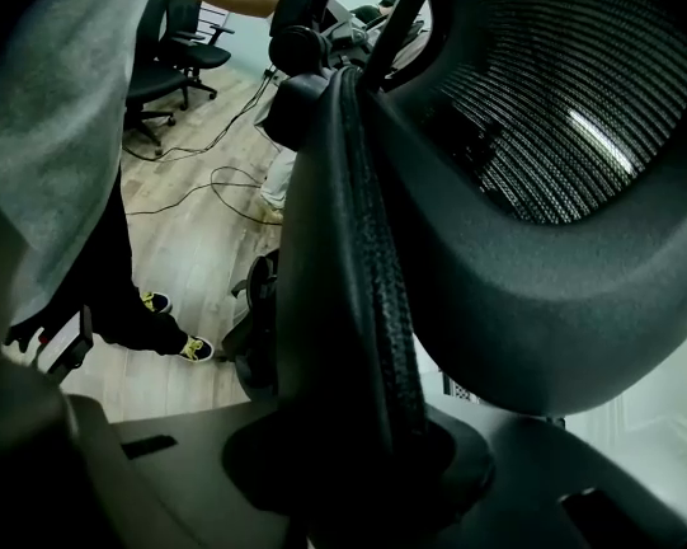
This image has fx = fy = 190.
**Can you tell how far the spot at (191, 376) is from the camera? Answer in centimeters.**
64.8

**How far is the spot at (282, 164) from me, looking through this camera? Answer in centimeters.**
106.7

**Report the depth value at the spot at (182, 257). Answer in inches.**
32.1

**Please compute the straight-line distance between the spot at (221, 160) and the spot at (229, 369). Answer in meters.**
1.320

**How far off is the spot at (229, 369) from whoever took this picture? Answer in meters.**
0.779

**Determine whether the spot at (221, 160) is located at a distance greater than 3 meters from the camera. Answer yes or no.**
no

